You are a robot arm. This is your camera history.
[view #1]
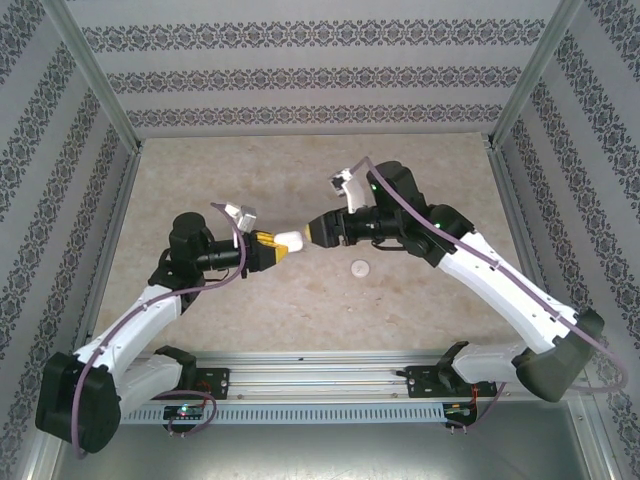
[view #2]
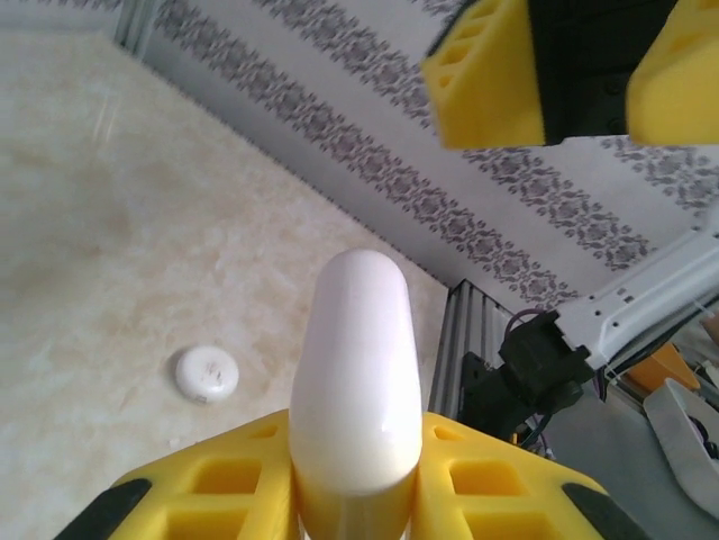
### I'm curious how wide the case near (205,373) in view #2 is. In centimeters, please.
5.0 cm.

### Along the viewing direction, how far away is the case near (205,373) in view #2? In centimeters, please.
34.5 cm.

